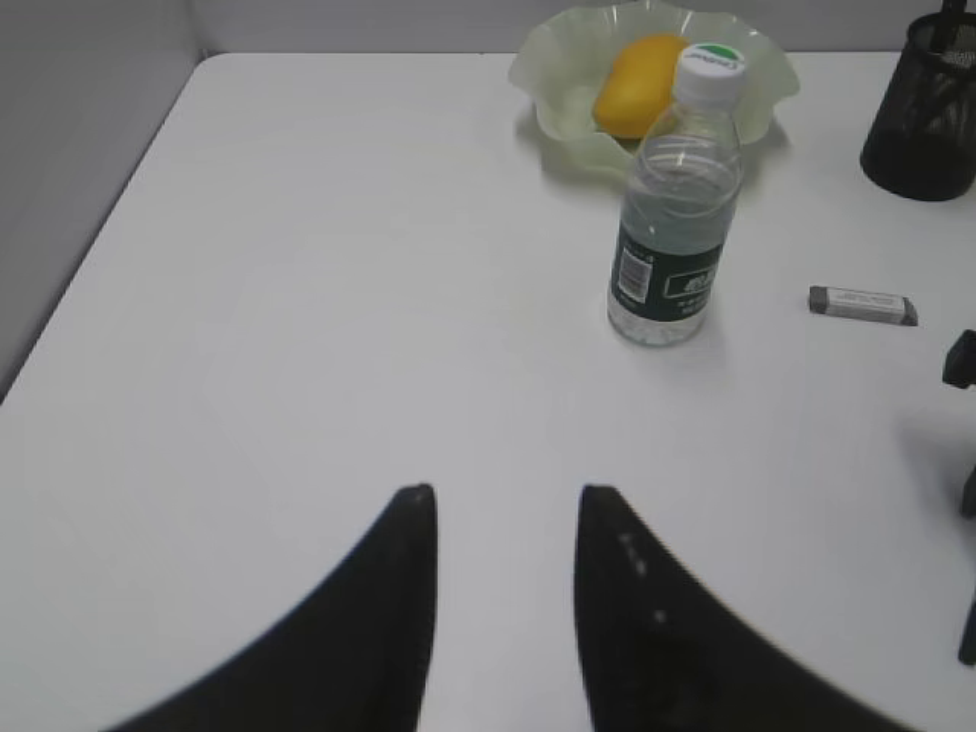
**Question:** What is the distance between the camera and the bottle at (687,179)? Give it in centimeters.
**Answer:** 36.9

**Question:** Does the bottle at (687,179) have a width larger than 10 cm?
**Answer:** Nope

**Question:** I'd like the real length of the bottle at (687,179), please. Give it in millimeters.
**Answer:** 170

